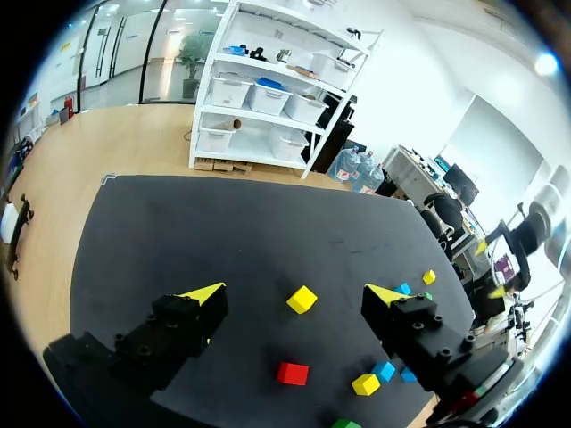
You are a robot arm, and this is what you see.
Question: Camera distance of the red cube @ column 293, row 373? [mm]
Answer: 181

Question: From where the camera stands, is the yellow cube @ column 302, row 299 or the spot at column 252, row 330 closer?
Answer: spot at column 252, row 330

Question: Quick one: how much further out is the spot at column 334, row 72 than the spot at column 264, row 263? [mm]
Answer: 777

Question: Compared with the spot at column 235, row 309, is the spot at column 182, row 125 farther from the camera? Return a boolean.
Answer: true

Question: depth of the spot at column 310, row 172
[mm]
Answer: 2049

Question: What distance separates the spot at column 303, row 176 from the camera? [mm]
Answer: 1890

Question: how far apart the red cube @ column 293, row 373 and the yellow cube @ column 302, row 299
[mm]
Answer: 114

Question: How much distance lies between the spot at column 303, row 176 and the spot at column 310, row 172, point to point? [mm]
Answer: 198

